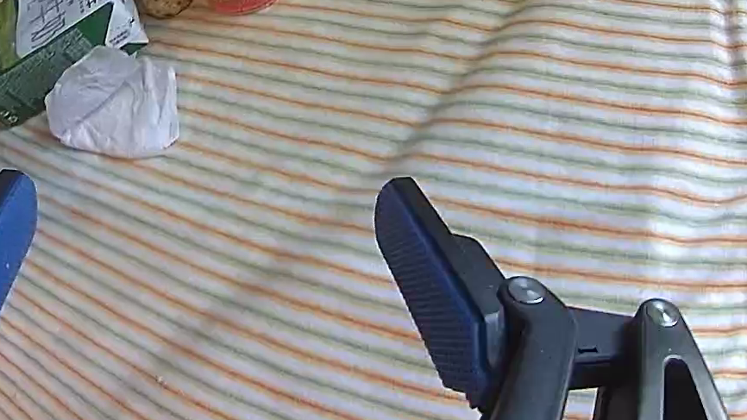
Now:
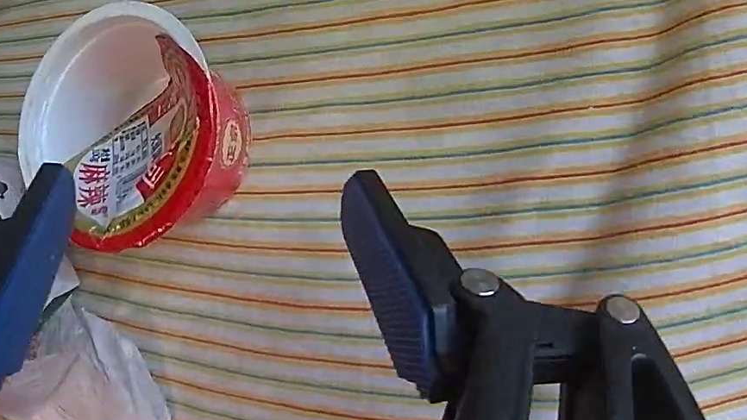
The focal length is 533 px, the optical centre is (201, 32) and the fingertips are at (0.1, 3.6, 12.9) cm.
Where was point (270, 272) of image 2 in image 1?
[277, 46]
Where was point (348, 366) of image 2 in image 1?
[310, 106]
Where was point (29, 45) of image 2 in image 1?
out of view
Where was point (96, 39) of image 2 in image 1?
out of view
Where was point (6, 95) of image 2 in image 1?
out of view
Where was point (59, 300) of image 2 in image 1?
[131, 48]
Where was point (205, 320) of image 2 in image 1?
[226, 71]
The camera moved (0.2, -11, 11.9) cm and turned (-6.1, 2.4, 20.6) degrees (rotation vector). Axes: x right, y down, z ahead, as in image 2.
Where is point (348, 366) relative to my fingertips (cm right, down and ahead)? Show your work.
In image 1: (310, 106)
Lens distortion: too large to triangulate
Depth ≈ 13.2 cm
Right of the camera ≈ 4.4 cm
Down from the camera ≈ 10.0 cm
From the fingertips = (right, down, depth) - fingertips = (4.4, 10.0, 13.2) - (0.1, 3.6, 12.9) = (4.3, 6.4, 0.3) cm
Between the fingers? no
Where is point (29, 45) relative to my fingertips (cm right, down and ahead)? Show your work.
In image 1: out of view, so can't triangulate
Depth ≈ 24.6 cm
Right of the camera ≈ -8.2 cm
Down from the camera ≈ 0.6 cm
From the fingertips = (right, down, depth) - fingertips = (-8.2, 0.6, 24.6) - (0.1, 3.6, 12.9) = (-8.3, -3.0, 11.7) cm
Between the fingers? no
